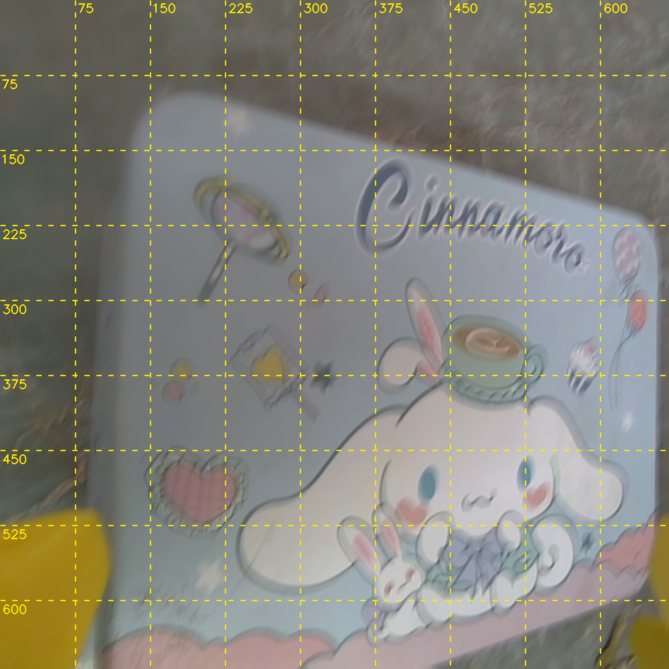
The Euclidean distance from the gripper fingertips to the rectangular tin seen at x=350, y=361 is 0.043 metres.
